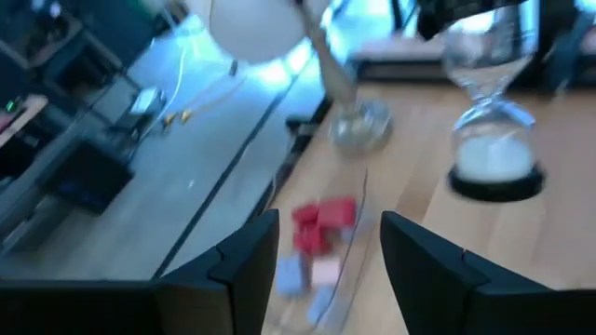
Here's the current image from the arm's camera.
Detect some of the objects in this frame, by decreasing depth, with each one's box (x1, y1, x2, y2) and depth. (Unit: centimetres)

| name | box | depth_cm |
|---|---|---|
| red block | [291, 203, 318, 227] | 49.1 |
| blue block | [276, 254, 307, 296] | 47.2 |
| red block | [318, 197, 357, 228] | 46.8 |
| red block | [293, 226, 331, 256] | 46.6 |
| pink block | [311, 256, 341, 287] | 45.5 |
| blue block | [306, 286, 335, 326] | 45.2 |

